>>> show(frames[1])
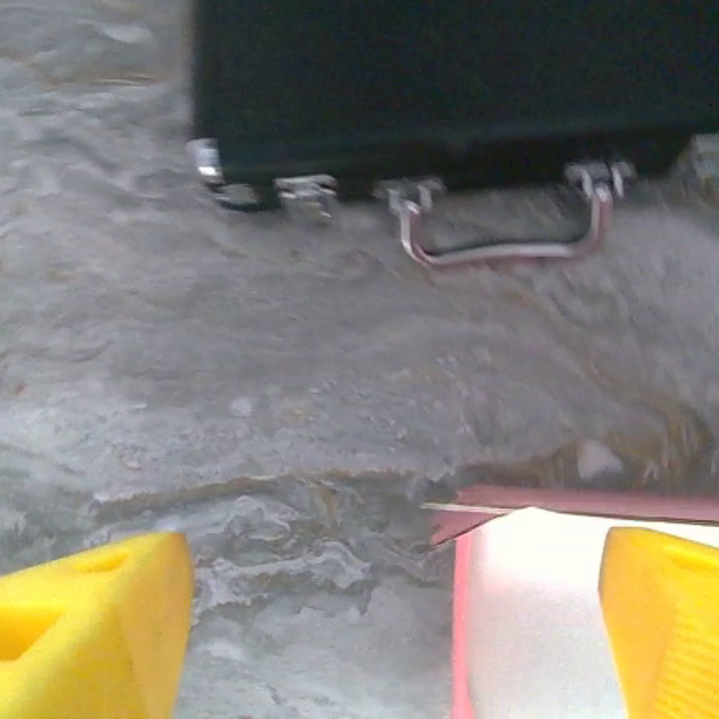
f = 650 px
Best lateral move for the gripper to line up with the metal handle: right.
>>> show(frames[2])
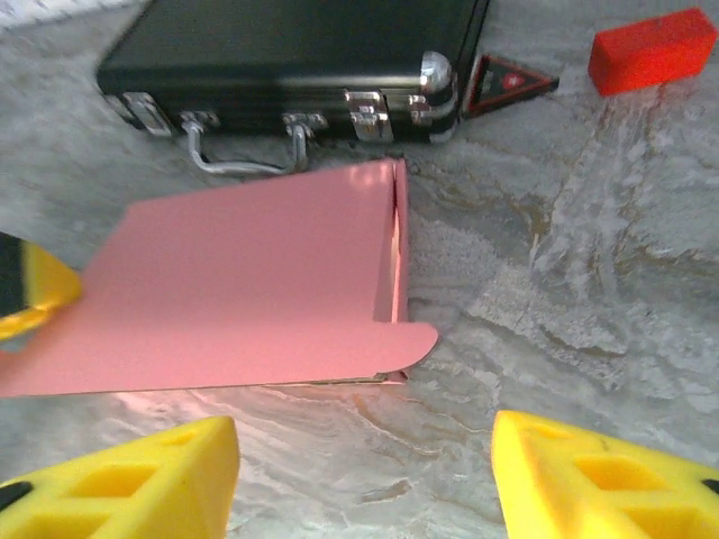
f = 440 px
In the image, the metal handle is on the left.
